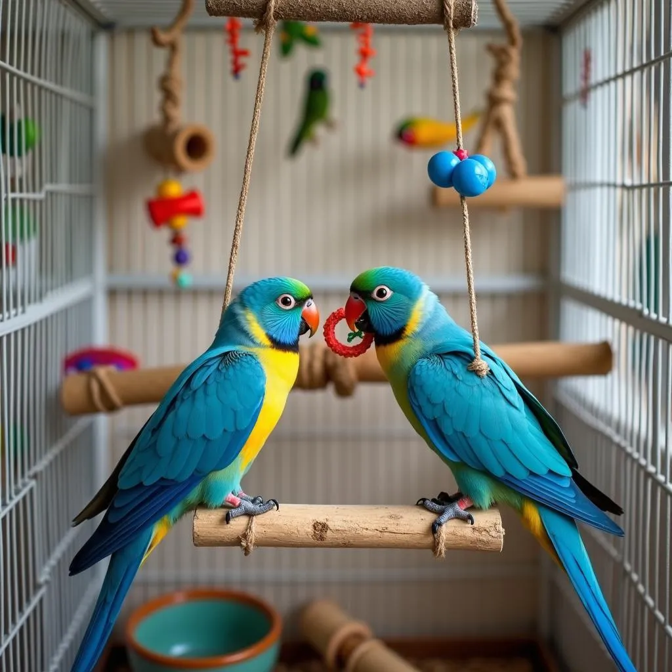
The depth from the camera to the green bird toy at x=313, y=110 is one hundred forty-eight centimetres.
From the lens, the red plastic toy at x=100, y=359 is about one hundred forty-five centimetres away.
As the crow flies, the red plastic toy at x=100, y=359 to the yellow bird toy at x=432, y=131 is forty-eight centimetres.
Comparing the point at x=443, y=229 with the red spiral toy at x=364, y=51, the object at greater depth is the point at x=443, y=229.
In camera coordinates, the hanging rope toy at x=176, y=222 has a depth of one hundred forty-seven centimetres.
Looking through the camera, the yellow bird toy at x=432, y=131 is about one hundred forty-nine centimetres away.
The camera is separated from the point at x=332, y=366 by one hundred thirty-eight centimetres.
